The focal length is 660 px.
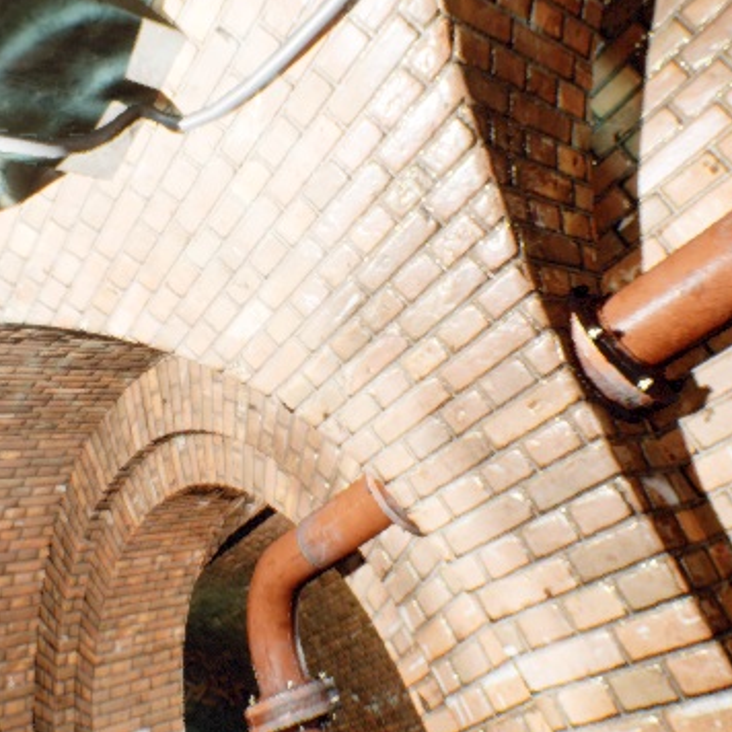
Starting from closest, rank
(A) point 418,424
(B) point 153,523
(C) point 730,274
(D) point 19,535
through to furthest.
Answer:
(C) point 730,274 < (A) point 418,424 < (B) point 153,523 < (D) point 19,535

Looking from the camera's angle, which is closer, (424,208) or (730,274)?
(730,274)

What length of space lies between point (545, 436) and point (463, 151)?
0.76 metres

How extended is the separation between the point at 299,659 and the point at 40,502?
2.71 m

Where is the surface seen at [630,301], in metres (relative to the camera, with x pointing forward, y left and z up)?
(1.79, -0.65, 0.17)

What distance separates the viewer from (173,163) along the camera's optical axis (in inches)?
76.7

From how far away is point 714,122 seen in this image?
6.06ft

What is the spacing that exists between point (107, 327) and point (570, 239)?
1.64 meters

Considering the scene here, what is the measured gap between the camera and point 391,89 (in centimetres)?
168

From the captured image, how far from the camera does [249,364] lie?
228 centimetres

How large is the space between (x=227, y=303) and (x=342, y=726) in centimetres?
944

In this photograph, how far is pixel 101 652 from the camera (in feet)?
14.6

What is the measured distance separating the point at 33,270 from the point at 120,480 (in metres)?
2.13

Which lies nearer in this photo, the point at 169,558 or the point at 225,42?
the point at 225,42

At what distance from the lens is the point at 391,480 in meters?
2.14

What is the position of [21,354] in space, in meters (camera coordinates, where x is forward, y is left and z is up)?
(3.28, 1.85, 0.06)

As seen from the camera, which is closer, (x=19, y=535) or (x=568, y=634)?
(x=568, y=634)

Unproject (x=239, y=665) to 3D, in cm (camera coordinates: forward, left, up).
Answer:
(1103, 216, -488)

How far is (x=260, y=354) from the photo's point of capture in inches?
88.1

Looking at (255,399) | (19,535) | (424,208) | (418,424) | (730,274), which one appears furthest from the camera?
(19,535)

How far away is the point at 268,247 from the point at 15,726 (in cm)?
459

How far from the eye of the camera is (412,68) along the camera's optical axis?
1.64 m

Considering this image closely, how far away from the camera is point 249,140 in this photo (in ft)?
6.09
